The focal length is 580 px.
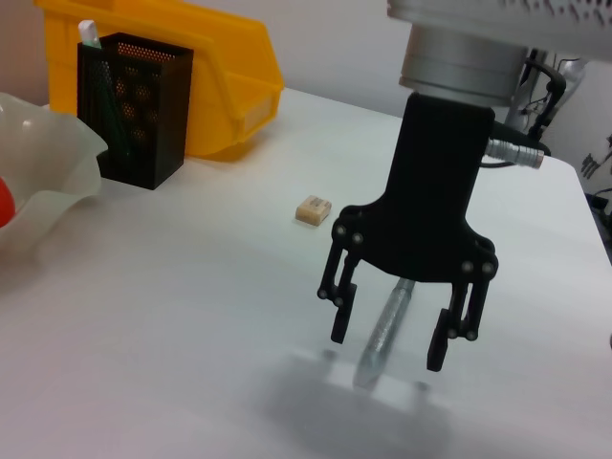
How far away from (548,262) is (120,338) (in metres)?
0.37

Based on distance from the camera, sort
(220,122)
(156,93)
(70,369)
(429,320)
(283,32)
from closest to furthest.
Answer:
(70,369), (429,320), (156,93), (220,122), (283,32)

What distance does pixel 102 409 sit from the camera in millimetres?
291

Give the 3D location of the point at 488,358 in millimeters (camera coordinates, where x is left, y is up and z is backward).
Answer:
(-123, -83, -384)

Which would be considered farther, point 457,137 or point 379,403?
point 379,403

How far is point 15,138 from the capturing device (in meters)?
0.47

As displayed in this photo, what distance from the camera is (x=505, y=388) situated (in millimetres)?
361

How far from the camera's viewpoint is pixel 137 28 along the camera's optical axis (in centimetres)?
51.6

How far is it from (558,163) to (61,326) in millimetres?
671

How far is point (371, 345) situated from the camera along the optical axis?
0.37m

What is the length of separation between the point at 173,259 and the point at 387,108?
568 millimetres

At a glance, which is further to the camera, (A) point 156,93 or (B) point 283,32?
(B) point 283,32

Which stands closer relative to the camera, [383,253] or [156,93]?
[383,253]

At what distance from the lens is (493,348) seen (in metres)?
0.40

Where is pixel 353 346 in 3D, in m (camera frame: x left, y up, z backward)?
(-0.034, -0.073, -0.369)

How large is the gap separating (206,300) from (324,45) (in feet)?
1.95

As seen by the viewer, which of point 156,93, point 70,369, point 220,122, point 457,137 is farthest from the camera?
point 220,122

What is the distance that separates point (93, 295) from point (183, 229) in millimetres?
105

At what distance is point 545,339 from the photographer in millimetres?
414

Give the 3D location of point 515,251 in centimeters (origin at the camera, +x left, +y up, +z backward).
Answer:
(-19.6, -1.7, -53.1)

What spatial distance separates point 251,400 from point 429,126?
169 mm

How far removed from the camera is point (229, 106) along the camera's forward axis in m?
0.53

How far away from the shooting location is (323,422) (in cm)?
31.0
